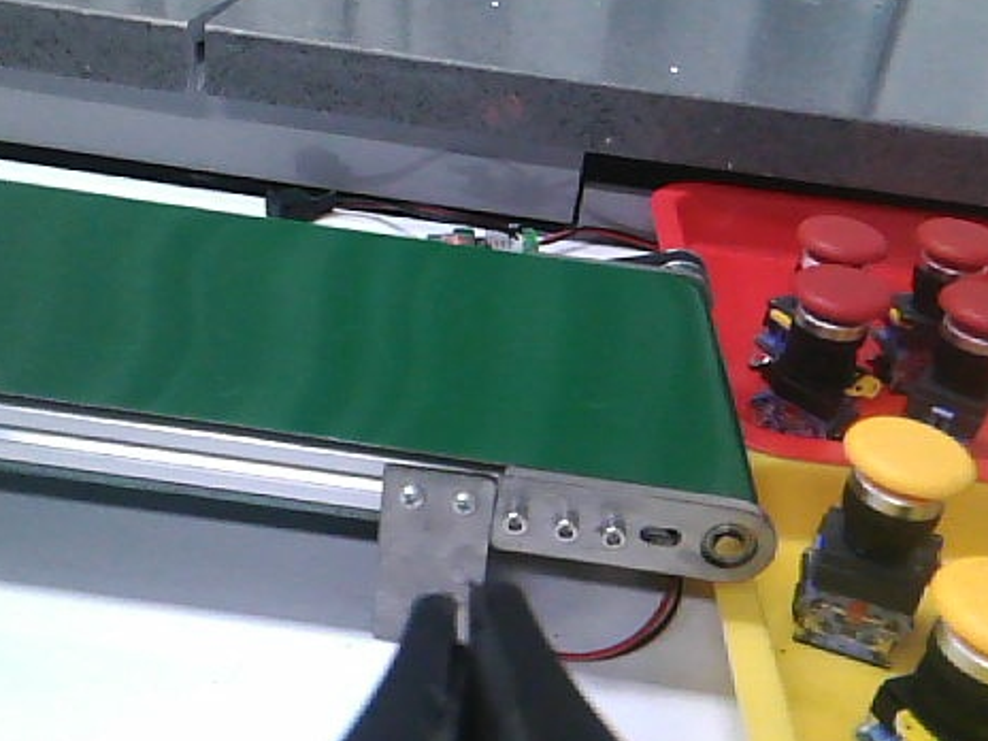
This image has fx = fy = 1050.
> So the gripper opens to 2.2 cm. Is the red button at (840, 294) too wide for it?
yes
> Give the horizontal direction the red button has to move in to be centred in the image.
left
